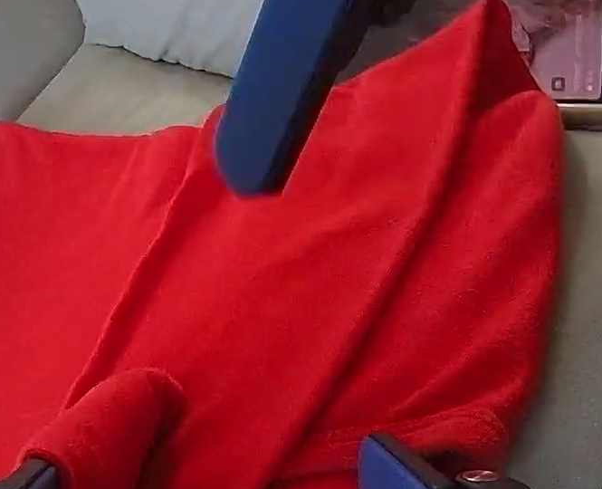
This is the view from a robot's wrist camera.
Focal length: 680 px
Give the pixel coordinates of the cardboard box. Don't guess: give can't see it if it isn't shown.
can't see it
